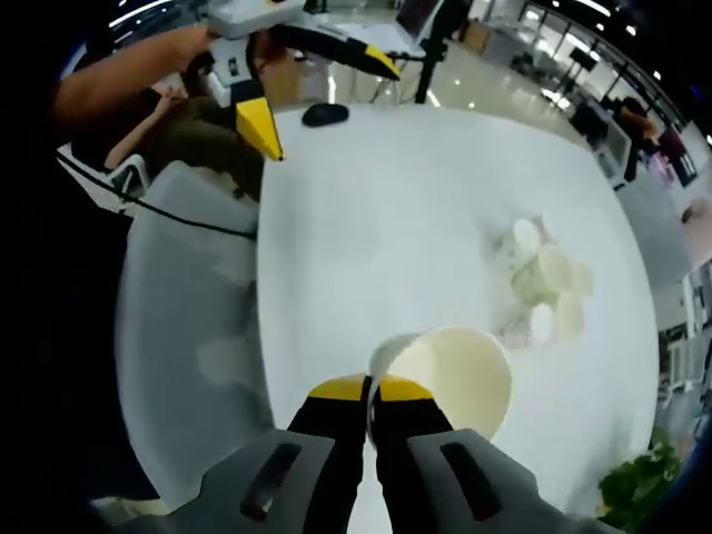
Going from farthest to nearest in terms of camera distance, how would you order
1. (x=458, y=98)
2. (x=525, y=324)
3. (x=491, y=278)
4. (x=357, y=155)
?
(x=458, y=98) > (x=357, y=155) > (x=491, y=278) > (x=525, y=324)

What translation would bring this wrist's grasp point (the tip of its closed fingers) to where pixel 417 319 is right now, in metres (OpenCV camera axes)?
(0.055, 0.008, 0.168)

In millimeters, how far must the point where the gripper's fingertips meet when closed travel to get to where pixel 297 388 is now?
182

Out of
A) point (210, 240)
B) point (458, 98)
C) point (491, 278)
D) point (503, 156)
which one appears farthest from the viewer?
point (458, 98)

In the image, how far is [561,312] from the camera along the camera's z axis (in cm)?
22.7

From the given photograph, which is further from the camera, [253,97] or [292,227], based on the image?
[292,227]

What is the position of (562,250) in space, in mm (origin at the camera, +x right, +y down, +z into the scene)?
(285, -29, 256)

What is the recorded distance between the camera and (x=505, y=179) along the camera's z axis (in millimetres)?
403

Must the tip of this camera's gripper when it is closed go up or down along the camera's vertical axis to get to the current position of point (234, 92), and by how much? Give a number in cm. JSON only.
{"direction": "up", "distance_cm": 17.4}

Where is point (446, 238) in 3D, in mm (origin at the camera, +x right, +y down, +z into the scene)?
(121, -48, 340)

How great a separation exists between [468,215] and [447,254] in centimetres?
9.0

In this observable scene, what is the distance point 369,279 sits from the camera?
12.17 inches

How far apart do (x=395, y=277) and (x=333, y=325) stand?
0.337 feet

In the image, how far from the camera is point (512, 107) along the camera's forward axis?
208.6cm

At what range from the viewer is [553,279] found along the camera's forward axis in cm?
24.1

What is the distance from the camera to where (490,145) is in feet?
1.445

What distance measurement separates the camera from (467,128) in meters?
0.454

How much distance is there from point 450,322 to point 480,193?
246 millimetres

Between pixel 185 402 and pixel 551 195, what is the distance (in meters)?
0.752

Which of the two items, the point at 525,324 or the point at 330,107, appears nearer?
the point at 525,324

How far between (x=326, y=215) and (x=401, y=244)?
117 millimetres

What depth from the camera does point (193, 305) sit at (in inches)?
8.58

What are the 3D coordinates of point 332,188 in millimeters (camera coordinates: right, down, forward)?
(-55, -130, 356)

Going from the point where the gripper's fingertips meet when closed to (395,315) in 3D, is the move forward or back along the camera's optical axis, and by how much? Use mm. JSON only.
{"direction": "forward", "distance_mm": 168}

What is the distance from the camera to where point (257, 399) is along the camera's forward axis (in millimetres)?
268

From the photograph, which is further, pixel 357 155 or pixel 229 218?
pixel 357 155

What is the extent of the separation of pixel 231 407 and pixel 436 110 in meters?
0.710
